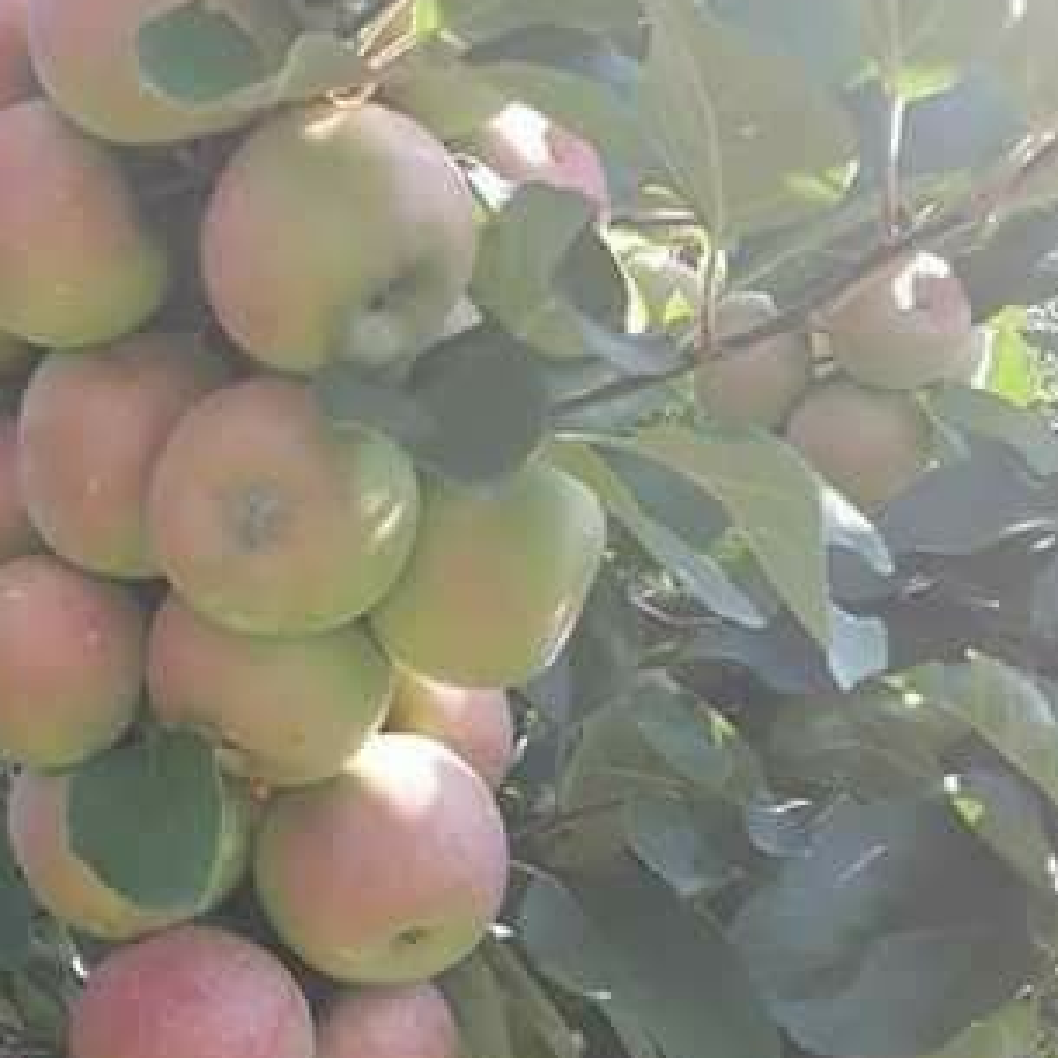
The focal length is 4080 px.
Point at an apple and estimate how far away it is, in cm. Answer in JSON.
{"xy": [338, 241], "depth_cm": 90.6}
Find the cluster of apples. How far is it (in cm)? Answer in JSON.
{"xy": [206, 605], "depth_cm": 94.0}
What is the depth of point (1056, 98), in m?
0.883
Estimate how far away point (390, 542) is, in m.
0.945
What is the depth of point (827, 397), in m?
1.193
